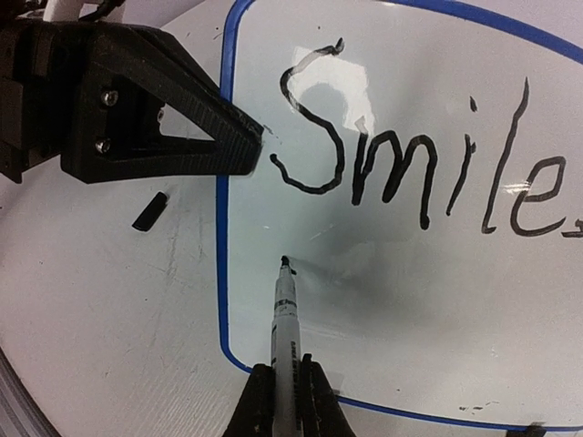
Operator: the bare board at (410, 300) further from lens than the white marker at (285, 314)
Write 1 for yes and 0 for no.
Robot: 1
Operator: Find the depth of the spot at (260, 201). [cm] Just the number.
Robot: 13.0
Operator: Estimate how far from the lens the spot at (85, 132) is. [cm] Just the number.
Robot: 10.5
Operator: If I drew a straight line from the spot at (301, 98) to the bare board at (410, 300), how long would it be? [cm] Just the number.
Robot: 9.6
